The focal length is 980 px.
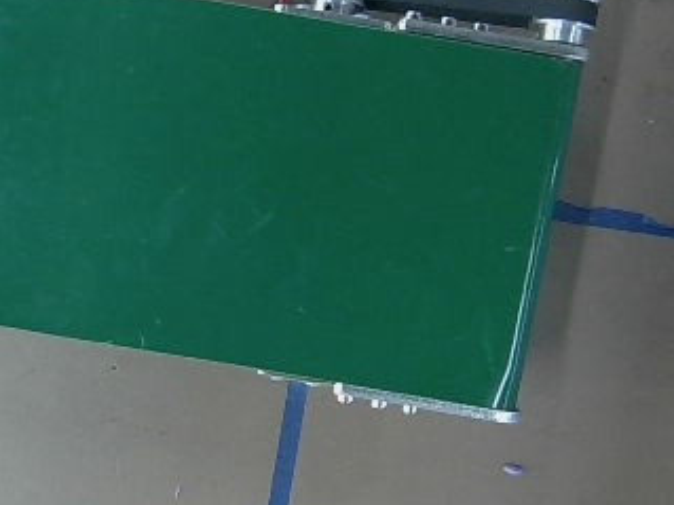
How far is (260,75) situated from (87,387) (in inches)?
7.25

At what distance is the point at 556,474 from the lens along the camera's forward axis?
19.73 inches

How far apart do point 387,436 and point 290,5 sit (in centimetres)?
21.6

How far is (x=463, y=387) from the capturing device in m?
0.420

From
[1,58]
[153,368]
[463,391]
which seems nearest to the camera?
[1,58]

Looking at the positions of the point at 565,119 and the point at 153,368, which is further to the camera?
the point at 153,368

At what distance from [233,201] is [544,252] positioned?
13.3cm

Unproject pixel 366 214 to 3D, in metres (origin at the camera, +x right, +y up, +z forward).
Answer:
(0.012, 0.016, 0.410)

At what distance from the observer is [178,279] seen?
404 mm

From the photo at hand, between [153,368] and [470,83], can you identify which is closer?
[470,83]

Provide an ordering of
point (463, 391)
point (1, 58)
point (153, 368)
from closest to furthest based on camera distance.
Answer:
point (1, 58)
point (463, 391)
point (153, 368)

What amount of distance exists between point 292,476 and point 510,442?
0.110 m

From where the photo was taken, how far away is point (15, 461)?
0.476m

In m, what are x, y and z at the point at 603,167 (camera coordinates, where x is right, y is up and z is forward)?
(0.129, 0.041, 0.493)

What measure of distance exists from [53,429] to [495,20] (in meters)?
0.285

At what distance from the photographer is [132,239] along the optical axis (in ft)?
1.316

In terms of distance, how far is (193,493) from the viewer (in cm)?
48.5

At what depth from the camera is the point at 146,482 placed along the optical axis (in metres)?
0.483

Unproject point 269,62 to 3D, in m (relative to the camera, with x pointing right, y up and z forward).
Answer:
(-0.028, 0.078, 0.401)

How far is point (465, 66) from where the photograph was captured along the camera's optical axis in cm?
40.9

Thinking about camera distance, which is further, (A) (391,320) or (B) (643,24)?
(B) (643,24)

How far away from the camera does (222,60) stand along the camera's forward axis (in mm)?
400

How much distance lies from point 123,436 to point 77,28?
20.3 centimetres
